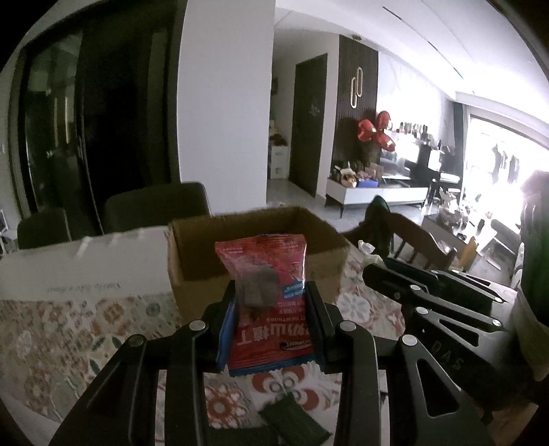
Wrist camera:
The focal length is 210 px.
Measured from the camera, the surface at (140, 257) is 18.1 inches away.
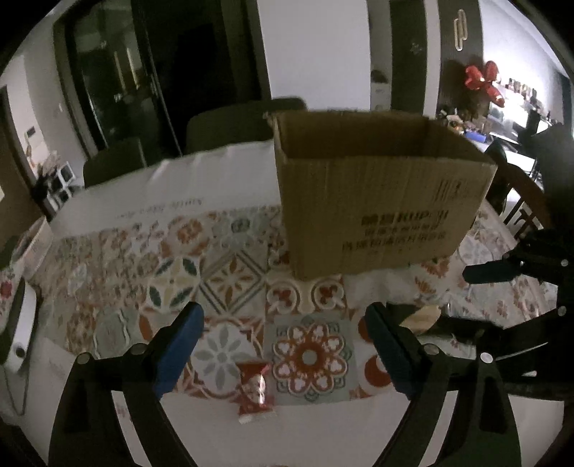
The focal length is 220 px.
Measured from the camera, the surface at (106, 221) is 16.5 inches away.
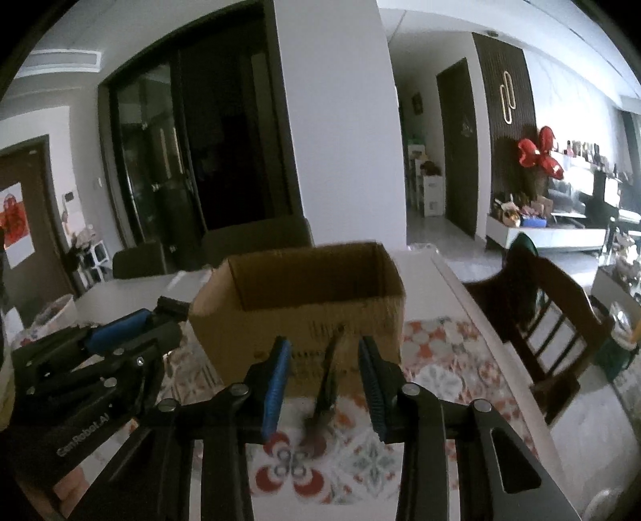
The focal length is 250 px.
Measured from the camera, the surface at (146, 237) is 64.6 inches away.
